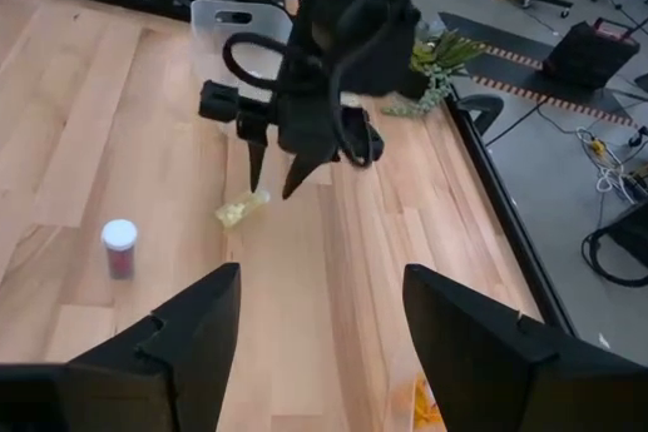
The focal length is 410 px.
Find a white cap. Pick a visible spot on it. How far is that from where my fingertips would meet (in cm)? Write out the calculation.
Where the fingertips would meet: pixel (328, 278), depth ≈ 10.9 cm
White cap: pixel (120, 233), depth ≈ 32.8 cm
Forward = object depth − fingertip depth = 32.8 − 10.9 = 21.9 cm
Right of the fingertips ≈ -14.6 cm
Down from the fingertips ≈ 0.1 cm
Total distance = √(forward² + right² + down²) = √(21.9² + (-14.6)² + 0.1²) = 26.3 cm
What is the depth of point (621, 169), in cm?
253.8
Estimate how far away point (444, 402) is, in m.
0.085
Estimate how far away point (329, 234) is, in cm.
46.9
